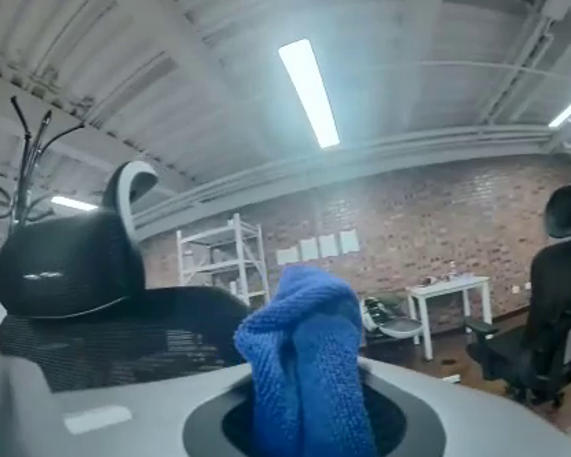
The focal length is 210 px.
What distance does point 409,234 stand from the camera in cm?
235.7

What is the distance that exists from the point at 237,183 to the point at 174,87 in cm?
149.8

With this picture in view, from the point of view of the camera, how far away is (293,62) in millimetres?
1140

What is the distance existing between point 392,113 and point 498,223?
2059mm

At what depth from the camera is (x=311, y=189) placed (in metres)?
2.935

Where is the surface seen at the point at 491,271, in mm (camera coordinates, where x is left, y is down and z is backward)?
(-2656, 501, -1859)

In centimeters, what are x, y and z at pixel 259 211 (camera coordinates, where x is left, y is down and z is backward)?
(39.3, -25.9, -314.5)

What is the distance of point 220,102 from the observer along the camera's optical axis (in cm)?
175.6

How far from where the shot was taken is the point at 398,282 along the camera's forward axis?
2275mm

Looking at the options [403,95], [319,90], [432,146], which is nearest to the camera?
[319,90]

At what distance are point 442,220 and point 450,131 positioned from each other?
1152 mm

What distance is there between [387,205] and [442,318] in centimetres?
164.2

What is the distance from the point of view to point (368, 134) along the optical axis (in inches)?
102.21

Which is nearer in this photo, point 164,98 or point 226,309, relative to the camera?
point 226,309

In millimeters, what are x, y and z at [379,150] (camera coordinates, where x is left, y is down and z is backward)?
(-1160, -1022, -2424)

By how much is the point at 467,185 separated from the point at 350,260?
198.7cm

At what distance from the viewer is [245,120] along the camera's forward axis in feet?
6.583

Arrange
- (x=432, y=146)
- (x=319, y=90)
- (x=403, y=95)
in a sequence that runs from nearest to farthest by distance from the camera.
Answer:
(x=319, y=90) → (x=403, y=95) → (x=432, y=146)

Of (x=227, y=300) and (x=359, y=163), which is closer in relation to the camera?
(x=227, y=300)

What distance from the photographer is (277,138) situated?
2.626 metres

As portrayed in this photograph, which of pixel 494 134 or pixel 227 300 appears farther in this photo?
pixel 494 134

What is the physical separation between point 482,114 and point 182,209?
485.1 cm

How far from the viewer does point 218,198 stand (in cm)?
340.5
